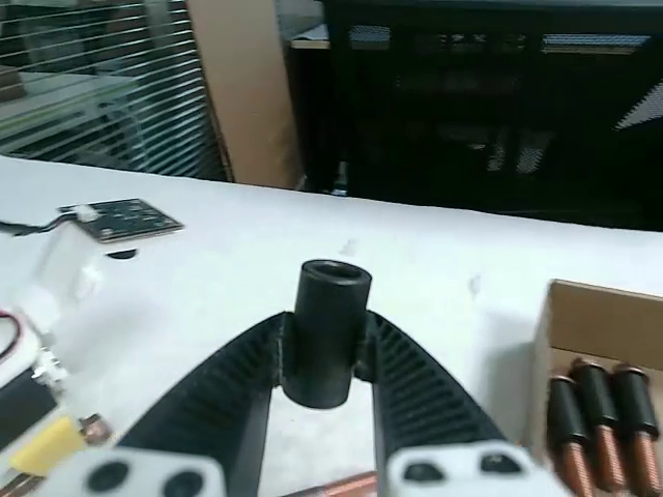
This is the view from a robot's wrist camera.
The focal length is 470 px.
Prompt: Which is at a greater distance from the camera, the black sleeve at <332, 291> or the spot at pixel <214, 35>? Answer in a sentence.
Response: Comparing how far the black sleeve at <332, 291> and the spot at pixel <214, 35> are from the camera, the farther is the spot at pixel <214, 35>.

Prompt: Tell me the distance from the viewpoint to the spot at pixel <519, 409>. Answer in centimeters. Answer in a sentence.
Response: In camera coordinates, the spot at pixel <519, 409> has a depth of 26.1 centimeters.

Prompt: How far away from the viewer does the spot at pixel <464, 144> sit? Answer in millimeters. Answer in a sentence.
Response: From where the picture was taken, the spot at pixel <464, 144> is about 566 millimeters away.

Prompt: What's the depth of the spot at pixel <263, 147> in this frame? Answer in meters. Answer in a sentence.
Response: Seen from the camera, the spot at pixel <263, 147> lies at a depth of 1.320 meters.

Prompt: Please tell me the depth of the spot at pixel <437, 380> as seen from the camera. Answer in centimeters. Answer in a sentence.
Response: In camera coordinates, the spot at pixel <437, 380> has a depth of 10.2 centimeters.

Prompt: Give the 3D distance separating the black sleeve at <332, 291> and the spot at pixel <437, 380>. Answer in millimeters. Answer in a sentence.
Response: From the black sleeve at <332, 291> to the spot at pixel <437, 380> it is 35 millimeters.

